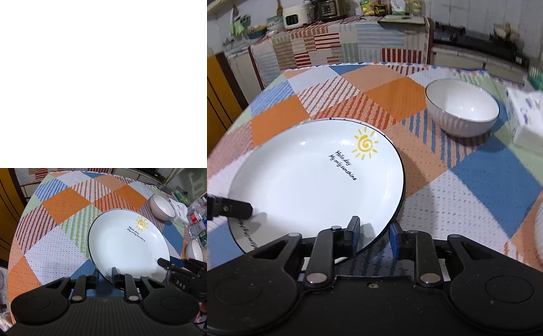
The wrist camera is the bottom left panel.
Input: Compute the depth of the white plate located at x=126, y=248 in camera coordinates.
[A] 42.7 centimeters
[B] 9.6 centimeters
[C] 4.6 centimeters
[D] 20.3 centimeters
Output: D
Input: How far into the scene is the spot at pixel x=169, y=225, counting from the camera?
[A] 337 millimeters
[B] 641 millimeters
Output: A
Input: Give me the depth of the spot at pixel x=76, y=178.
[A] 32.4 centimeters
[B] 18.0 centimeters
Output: A
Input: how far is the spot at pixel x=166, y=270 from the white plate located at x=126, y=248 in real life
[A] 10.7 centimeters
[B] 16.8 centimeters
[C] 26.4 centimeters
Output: A
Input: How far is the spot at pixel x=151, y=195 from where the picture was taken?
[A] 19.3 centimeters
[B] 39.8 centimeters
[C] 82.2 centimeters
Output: B
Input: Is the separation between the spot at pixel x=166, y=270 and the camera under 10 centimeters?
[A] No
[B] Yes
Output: A
